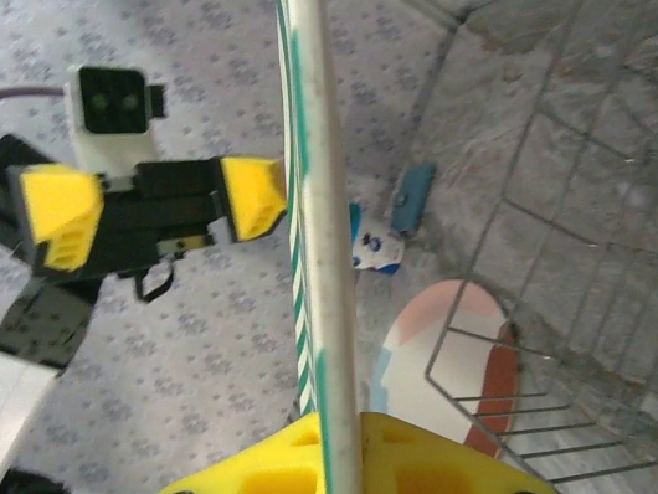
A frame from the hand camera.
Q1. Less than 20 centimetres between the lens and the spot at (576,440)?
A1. no

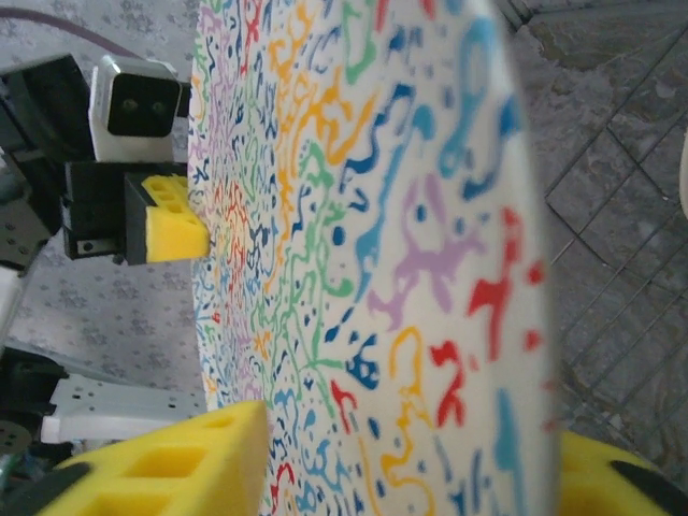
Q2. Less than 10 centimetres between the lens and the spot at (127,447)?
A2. yes

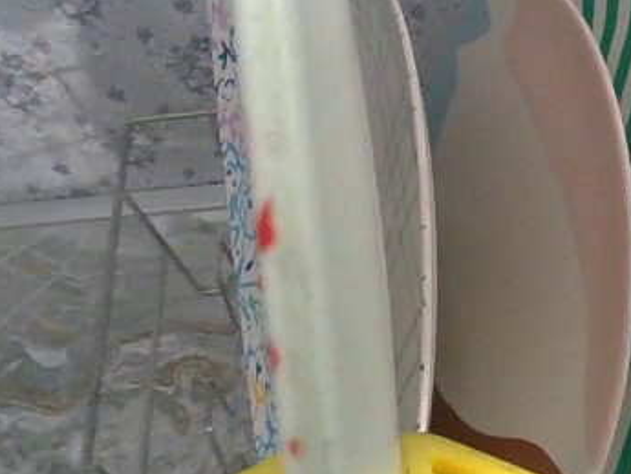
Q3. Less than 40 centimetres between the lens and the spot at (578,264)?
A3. yes

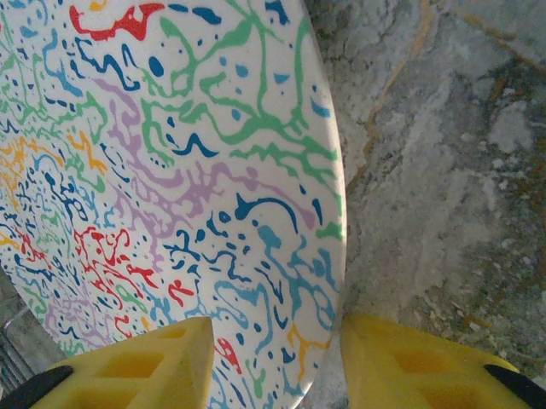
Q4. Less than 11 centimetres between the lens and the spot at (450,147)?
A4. yes

